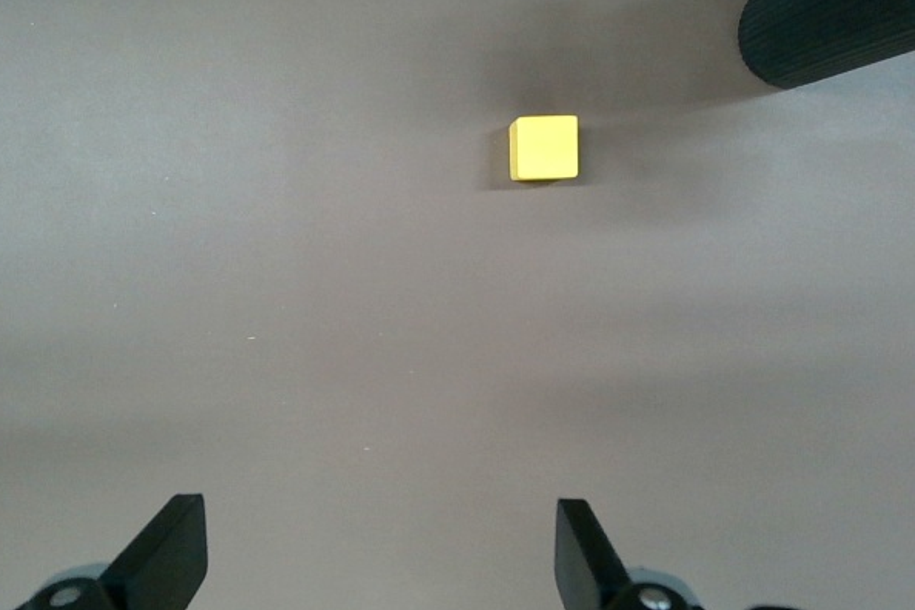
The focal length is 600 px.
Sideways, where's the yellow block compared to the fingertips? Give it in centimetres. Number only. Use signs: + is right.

10.9

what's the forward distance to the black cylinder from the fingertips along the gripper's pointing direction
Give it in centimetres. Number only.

25.4

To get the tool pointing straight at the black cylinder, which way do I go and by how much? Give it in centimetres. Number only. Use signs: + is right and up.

28.5, 21.9

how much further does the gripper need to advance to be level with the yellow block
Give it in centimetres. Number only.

33.7

